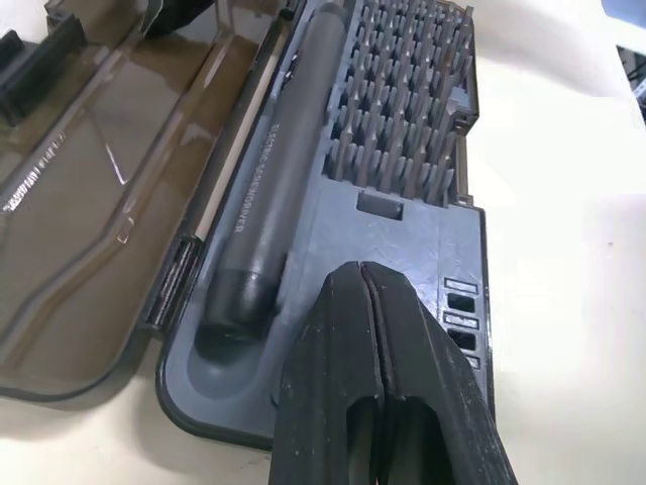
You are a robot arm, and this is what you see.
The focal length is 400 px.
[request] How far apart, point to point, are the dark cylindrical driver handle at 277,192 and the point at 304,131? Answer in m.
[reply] approx. 0.024 meters
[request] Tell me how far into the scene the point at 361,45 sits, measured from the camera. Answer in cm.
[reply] approx. 15.5 centimeters
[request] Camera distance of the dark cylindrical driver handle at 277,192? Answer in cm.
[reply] approx. 10.2 centimeters
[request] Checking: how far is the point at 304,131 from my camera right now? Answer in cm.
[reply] approx. 11.6 centimeters
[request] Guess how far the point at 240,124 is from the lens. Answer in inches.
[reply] approx. 5.3 inches
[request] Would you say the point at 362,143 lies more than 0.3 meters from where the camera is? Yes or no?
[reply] no
